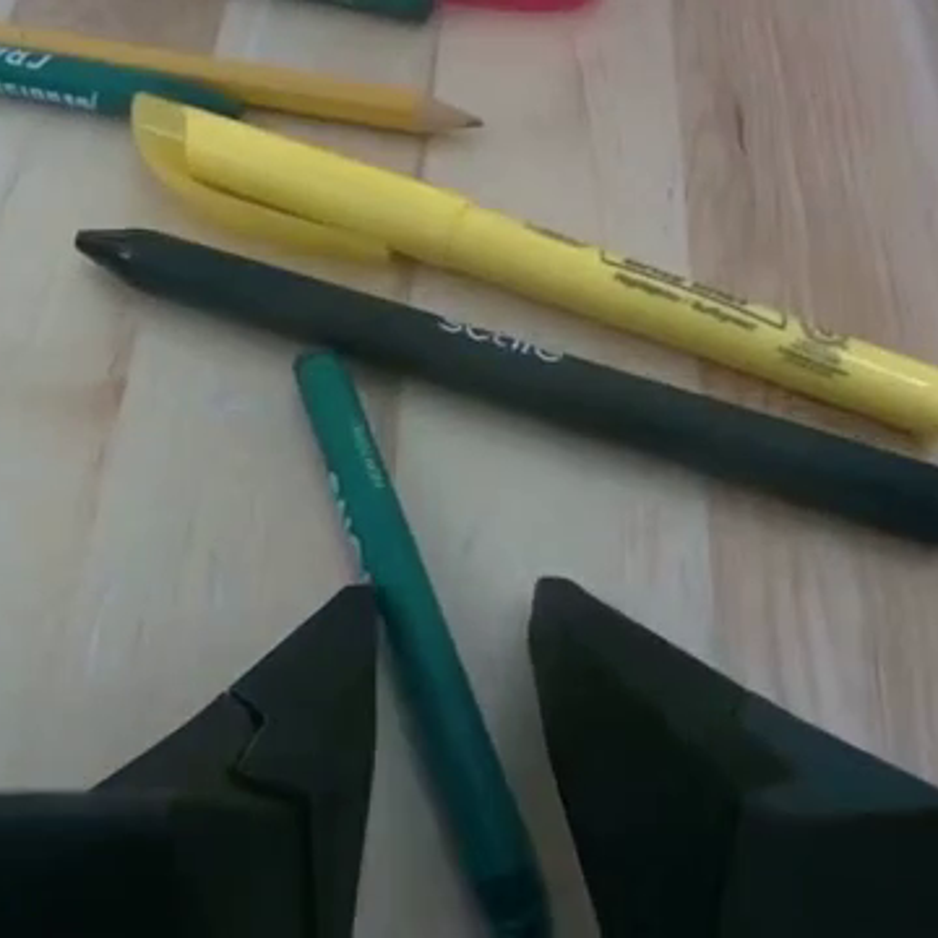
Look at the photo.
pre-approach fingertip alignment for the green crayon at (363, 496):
Left: 0.5 in / up: 0.5 in.
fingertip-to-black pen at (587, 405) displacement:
Right: 0.7 in / up: 0.9 in / forward: 0.7 in.
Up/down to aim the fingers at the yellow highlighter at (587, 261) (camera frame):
Up.
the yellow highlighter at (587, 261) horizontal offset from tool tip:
Right: 0.8 in.
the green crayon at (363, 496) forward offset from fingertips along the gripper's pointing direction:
0.5 in.
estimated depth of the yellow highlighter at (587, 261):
4.9 in.
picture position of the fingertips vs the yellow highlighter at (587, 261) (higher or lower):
Lower.
